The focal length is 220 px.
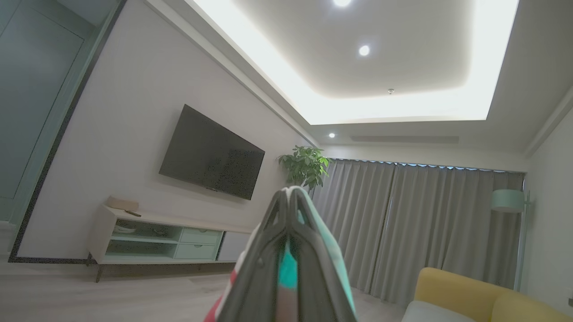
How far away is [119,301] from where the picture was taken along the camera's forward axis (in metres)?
1.38

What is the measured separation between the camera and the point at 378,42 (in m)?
2.06

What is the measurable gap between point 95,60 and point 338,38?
83.23 inches

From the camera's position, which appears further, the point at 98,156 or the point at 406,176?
the point at 406,176

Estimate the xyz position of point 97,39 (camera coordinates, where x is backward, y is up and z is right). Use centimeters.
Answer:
(-166.3, 110.7, -149.7)

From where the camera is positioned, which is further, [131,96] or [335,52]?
[335,52]

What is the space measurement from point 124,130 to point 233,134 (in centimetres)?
108.4

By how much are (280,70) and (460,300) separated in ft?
10.41

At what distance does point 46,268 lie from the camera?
4.836 ft

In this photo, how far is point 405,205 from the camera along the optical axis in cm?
331.5

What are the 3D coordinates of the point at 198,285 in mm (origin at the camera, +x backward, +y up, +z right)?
(-1964, -958, -789)

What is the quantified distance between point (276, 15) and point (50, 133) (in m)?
2.21

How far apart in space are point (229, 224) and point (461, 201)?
3122 mm

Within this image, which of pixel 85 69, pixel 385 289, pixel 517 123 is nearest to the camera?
pixel 85 69

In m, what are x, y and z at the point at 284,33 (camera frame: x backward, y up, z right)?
(-2.271, 1.512, -0.026)

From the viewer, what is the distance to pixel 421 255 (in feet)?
9.91

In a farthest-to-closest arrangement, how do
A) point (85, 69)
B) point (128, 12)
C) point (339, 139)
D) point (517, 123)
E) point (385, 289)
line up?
point (339, 139) > point (385, 289) > point (517, 123) > point (128, 12) > point (85, 69)

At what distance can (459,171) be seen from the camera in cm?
306.9

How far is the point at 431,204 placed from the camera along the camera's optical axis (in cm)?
313.3

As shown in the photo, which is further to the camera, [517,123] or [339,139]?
[339,139]

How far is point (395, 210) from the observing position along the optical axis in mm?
3365

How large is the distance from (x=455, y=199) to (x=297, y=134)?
2.50 m

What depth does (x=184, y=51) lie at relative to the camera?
218.4 cm
